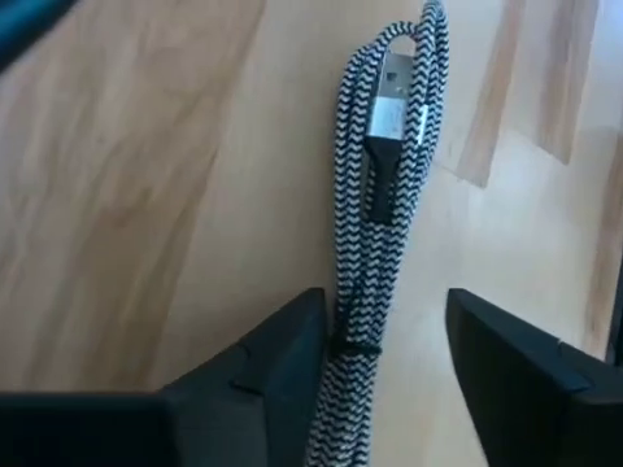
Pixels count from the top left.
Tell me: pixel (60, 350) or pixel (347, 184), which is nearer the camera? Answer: pixel (60, 350)
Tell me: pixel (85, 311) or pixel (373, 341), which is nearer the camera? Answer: pixel (85, 311)
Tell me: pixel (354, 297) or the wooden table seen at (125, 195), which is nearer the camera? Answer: wooden table seen at (125, 195)
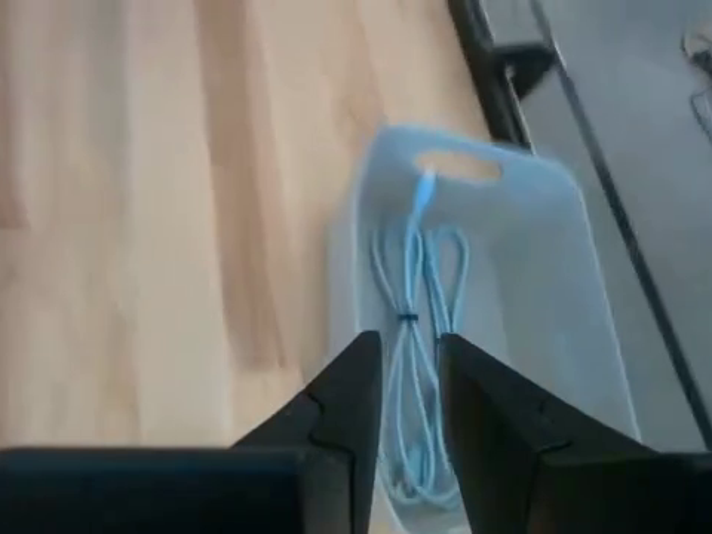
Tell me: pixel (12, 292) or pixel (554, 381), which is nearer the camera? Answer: pixel (12, 292)
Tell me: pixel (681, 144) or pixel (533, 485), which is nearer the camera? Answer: pixel (533, 485)
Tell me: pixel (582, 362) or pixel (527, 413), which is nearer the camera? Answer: pixel (527, 413)
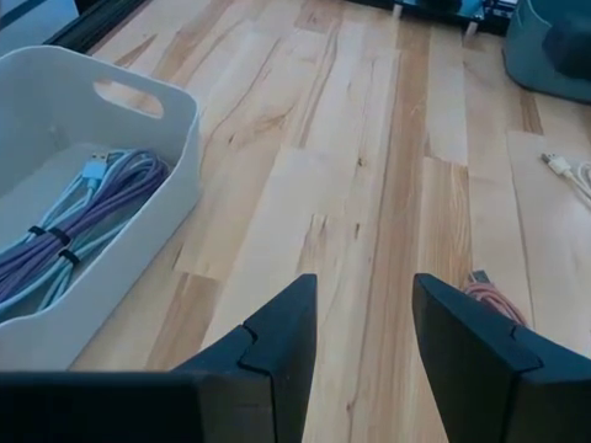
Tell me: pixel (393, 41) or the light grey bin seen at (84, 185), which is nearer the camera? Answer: light grey bin seen at (84, 185)
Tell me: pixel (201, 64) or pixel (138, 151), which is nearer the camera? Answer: pixel (138, 151)
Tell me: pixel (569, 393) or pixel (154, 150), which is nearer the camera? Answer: pixel (569, 393)
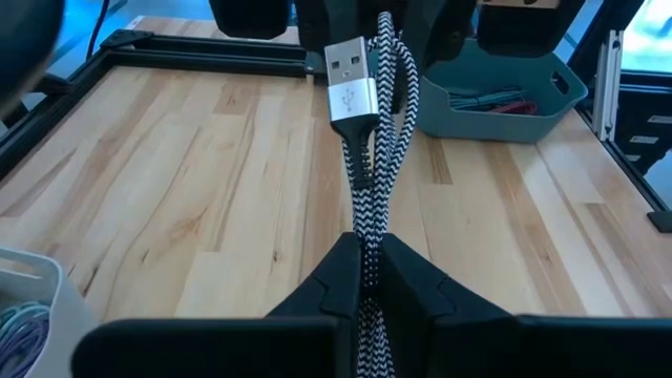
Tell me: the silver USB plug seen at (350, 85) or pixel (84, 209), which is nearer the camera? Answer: silver USB plug seen at (350, 85)
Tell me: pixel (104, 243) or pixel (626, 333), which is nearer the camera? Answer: pixel (626, 333)
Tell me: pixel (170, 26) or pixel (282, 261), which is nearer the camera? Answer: pixel (282, 261)
